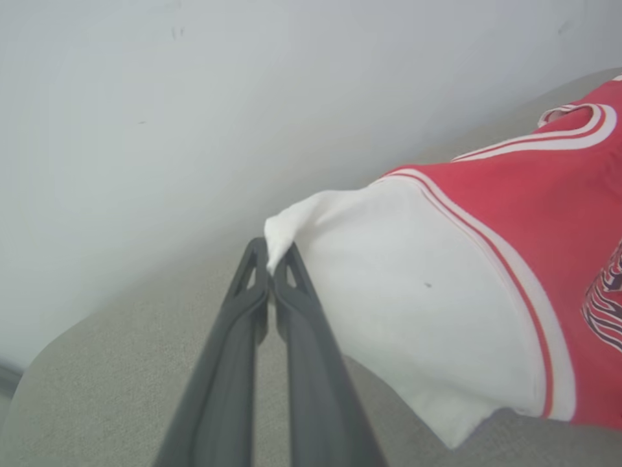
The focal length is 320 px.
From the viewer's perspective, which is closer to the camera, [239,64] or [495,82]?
[239,64]

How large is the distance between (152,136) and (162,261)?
9.77 inches

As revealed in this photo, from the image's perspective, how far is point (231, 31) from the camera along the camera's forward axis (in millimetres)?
426

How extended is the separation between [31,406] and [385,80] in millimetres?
692

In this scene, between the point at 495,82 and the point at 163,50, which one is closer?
the point at 163,50

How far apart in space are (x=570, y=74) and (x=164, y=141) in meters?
0.862

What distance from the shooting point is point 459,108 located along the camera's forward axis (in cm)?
64.7

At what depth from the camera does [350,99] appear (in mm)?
551

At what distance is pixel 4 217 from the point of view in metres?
0.448

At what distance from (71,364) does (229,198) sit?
340 mm

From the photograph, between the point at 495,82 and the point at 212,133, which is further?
the point at 495,82

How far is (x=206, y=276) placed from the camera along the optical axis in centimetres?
41.9

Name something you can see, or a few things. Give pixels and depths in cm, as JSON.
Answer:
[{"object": "pale wall", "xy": [133, 130], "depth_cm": 45.0}]

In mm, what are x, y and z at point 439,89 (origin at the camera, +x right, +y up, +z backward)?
(242, 273, -604)

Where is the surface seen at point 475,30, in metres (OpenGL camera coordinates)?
(0.293, 0.361, -0.561)

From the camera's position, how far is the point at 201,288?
0.403 metres

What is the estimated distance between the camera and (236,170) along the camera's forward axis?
54.8 cm

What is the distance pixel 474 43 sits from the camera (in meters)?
0.576
